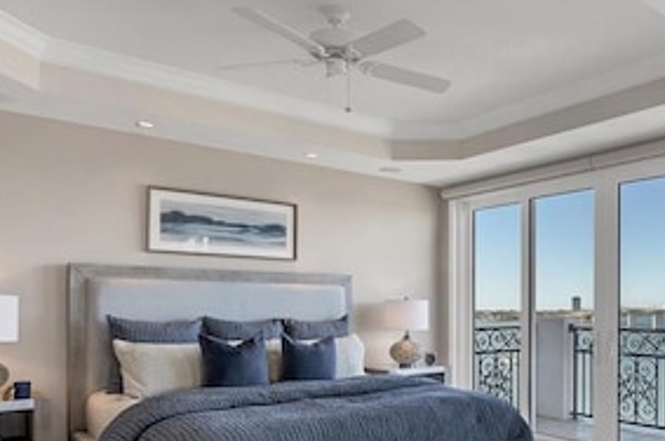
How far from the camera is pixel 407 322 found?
5.79 m

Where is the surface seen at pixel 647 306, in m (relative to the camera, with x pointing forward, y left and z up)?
(4.60, -2.49, -0.65)

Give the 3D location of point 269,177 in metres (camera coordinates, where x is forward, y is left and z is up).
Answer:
(5.83, 0.46, 0.34)

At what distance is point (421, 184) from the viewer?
660 centimetres

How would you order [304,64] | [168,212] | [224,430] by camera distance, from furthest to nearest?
[168,212] > [304,64] > [224,430]

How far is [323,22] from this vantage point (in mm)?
3807

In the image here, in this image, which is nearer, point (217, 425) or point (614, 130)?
point (217, 425)

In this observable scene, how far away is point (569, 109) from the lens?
4593 millimetres

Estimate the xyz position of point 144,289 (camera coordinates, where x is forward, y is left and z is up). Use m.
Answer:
(5.13, 1.30, -0.55)

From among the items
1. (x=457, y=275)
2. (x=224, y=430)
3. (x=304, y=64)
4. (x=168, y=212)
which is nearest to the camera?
(x=224, y=430)

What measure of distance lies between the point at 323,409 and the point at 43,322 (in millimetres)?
2379

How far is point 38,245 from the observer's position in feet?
16.4

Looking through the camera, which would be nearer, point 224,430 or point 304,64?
point 224,430

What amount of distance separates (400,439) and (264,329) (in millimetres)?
2073

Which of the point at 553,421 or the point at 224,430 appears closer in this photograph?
the point at 224,430

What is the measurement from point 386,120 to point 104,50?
2100 millimetres

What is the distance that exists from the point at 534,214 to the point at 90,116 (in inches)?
139

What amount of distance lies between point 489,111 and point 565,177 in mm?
869

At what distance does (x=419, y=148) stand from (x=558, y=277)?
1688 mm

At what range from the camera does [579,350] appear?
5.70m

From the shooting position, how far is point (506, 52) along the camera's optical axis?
403cm

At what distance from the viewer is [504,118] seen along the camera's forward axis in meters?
5.17

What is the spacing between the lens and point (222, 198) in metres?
5.59
